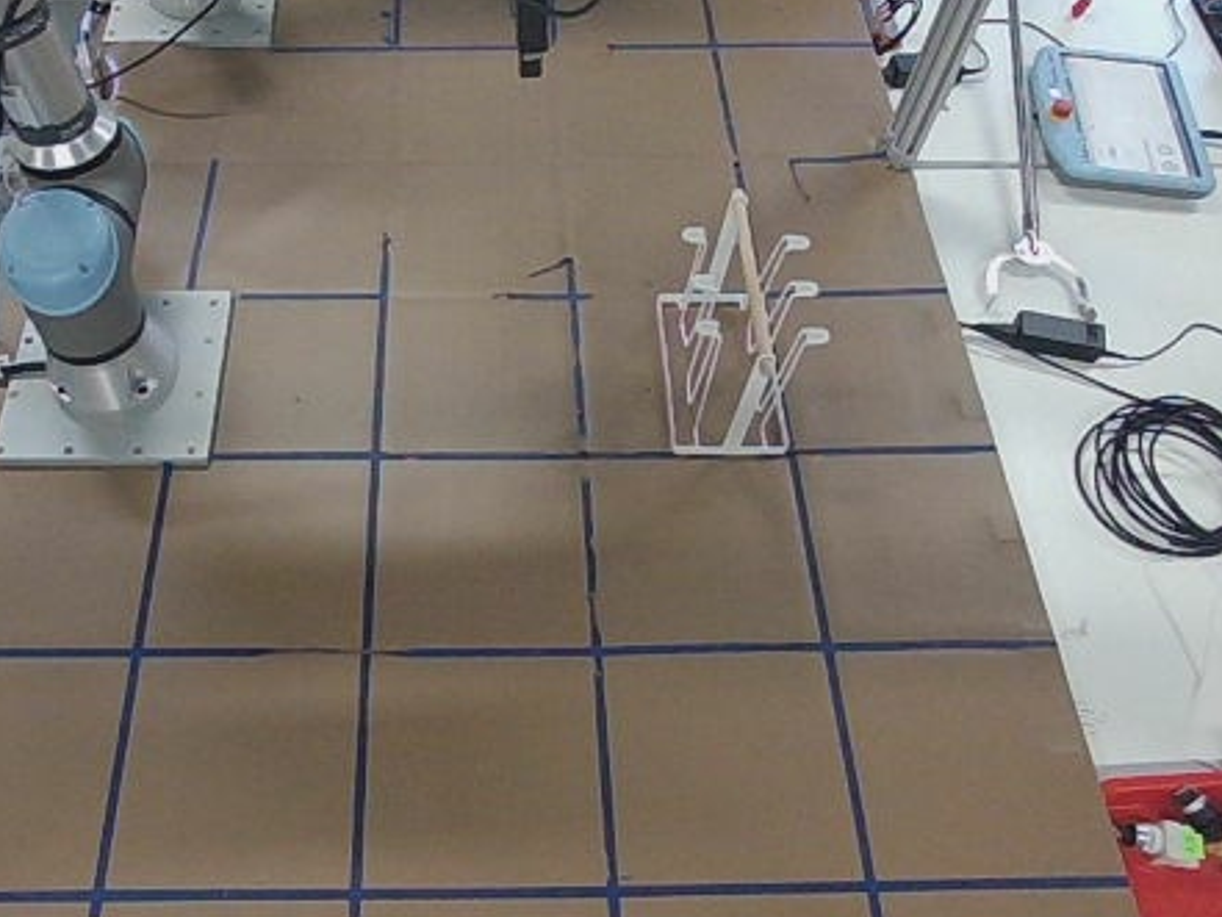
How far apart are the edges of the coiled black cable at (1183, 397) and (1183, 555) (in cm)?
22.4
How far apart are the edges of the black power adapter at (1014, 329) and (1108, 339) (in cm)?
11.7
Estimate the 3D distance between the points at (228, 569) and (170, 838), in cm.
28.5
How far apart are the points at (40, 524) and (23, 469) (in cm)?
8.0
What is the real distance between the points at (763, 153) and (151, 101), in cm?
86.6
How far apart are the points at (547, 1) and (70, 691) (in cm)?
80.1
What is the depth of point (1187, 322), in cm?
135.8
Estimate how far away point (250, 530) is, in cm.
113.5
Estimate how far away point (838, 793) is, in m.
0.985
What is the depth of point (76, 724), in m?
1.028
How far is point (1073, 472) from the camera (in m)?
1.251
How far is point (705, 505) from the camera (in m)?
1.146
